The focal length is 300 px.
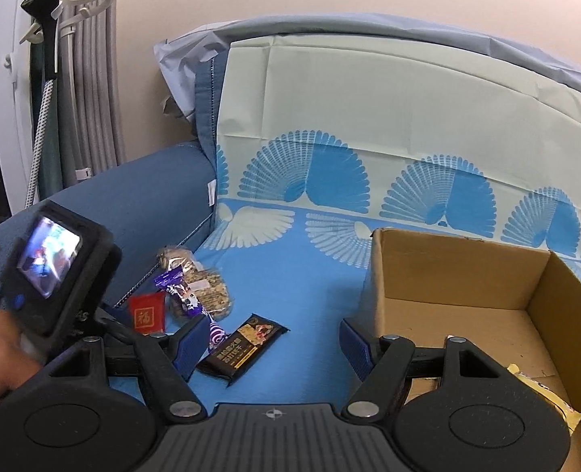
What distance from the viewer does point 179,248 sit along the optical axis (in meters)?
0.45

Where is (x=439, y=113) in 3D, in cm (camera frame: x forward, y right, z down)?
(52.9, 30.8, -25.3)

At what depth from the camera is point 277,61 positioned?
564 millimetres

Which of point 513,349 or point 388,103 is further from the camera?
point 388,103

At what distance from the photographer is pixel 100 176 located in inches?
16.21

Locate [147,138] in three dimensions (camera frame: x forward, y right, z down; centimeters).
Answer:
(87.1, -46.2, -32.5)

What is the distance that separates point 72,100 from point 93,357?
0.79m

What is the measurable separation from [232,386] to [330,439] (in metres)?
0.28

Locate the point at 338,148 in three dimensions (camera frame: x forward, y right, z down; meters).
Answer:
(0.583, 0.096, -0.176)

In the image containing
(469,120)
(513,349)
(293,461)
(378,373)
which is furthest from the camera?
(469,120)

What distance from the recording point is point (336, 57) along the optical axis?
1.781 ft

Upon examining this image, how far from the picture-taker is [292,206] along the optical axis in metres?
0.63

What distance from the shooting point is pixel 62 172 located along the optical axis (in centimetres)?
64.6

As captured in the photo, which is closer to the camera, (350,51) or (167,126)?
(350,51)

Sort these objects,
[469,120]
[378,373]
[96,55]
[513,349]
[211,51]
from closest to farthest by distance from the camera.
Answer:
[378,373]
[513,349]
[469,120]
[211,51]
[96,55]

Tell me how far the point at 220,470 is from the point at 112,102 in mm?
1068

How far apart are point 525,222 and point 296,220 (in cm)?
53.3

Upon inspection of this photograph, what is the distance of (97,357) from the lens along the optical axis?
6.7cm

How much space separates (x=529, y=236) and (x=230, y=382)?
69.2 centimetres

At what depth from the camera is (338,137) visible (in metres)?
0.58

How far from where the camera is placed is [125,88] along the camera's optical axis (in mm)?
810

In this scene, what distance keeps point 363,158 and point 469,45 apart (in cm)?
38.9

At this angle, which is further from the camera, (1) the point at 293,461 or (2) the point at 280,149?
(2) the point at 280,149
